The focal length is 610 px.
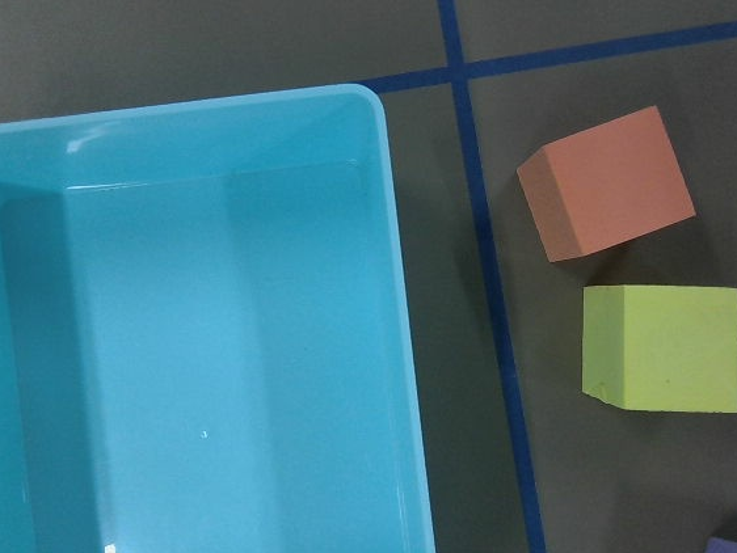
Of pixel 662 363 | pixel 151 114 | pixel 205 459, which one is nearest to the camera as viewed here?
pixel 151 114

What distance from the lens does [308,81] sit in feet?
1.222

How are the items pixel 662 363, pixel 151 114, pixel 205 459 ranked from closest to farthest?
1. pixel 151 114
2. pixel 662 363
3. pixel 205 459

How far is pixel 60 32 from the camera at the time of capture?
1.220ft

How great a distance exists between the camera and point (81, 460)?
363 mm

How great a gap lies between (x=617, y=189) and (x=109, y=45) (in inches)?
12.08

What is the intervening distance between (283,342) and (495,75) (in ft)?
0.681

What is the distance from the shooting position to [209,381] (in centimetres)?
36.5

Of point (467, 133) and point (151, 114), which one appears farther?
point (467, 133)

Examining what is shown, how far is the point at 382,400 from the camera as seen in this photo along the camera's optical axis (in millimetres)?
366

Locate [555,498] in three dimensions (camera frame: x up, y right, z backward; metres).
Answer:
(-0.135, 0.113, -0.368)

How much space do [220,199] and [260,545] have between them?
21.0cm

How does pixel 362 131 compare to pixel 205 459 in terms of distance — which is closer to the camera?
pixel 362 131

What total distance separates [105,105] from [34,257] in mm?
101

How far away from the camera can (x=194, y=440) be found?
1.196 ft

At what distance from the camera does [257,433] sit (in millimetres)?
365

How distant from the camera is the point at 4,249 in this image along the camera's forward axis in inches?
14.40

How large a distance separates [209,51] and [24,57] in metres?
0.113

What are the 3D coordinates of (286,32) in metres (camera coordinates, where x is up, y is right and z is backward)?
(0.149, -0.050, -0.373)

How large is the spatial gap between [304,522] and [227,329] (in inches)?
4.93

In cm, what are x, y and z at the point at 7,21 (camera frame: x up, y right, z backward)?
(15.6, -22.1, -37.2)

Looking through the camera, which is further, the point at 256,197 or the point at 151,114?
the point at 256,197

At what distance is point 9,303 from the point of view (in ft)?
1.197
